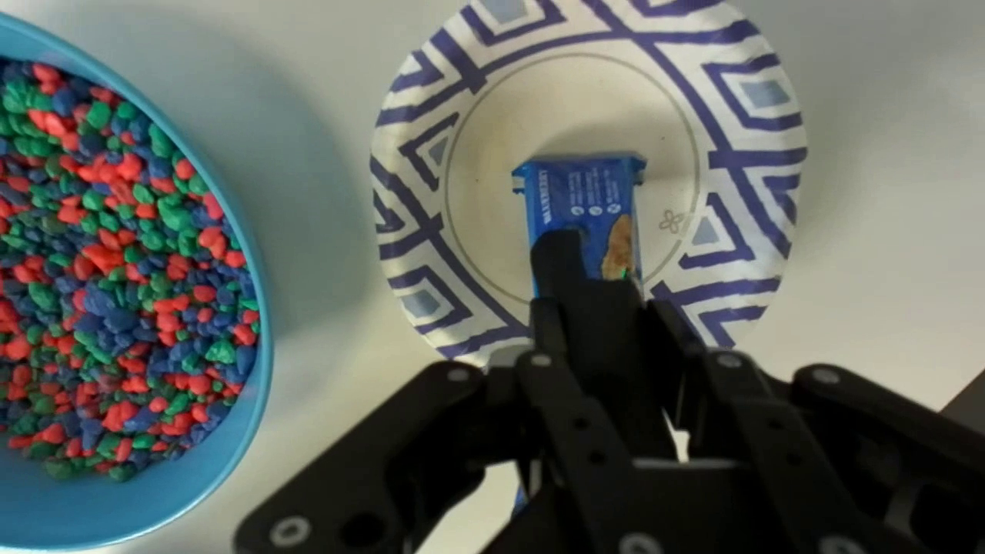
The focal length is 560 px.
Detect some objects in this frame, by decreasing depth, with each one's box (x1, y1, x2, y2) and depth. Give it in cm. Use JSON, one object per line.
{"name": "blue bowl", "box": [0, 14, 272, 550], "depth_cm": 20.3}
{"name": "patterned paper plate", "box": [371, 0, 806, 363], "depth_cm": 19.8}
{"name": "colorful gravel", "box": [0, 58, 261, 481], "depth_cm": 19.6}

